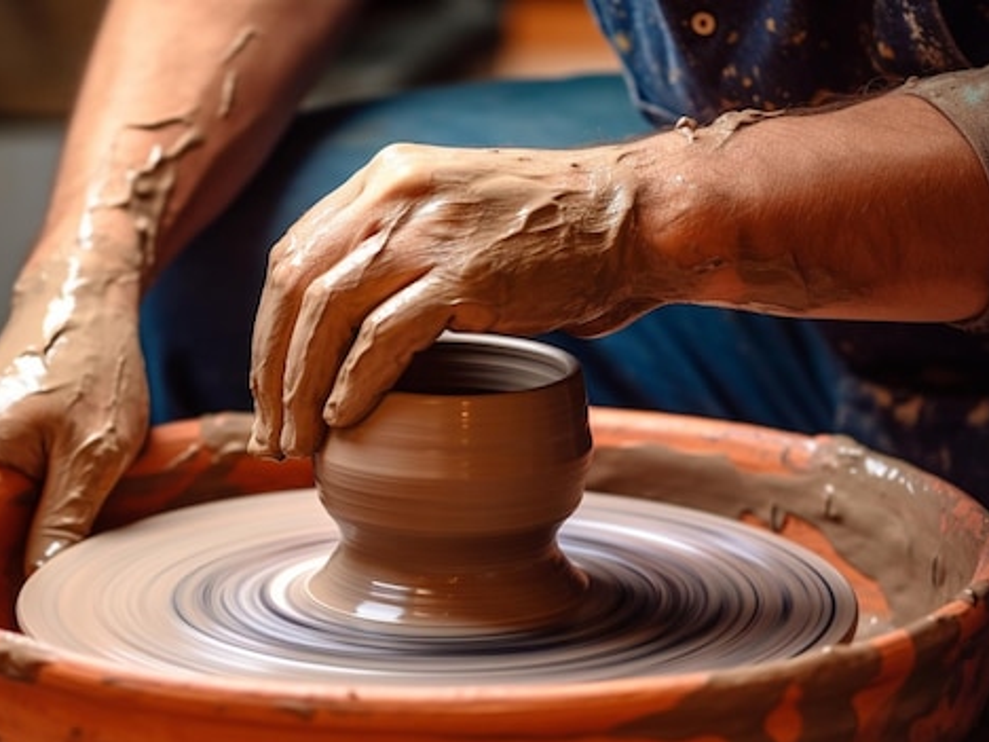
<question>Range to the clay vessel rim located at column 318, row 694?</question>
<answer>Its depth is about 39.1 in.</answer>
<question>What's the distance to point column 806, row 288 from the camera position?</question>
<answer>It's 47.0 in away.</answer>
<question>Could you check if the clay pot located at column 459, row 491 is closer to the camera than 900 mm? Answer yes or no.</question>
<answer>no</answer>
